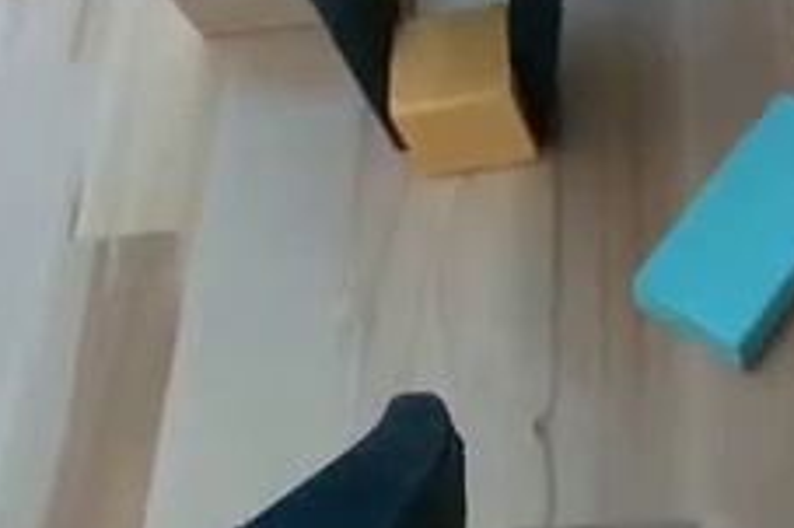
How wide is the plain wooden block @ (456, 110), for grasping purposes in inches?

About 1.2 inches.

Say the depth of the plain wooden block @ (456, 110). Give it in inches.

Estimated at 10.6 inches.

how far away is the plain wooden block @ (456, 110) from the blue block @ (743, 250)
Give it in inches.

Around 3.0 inches, point to point.

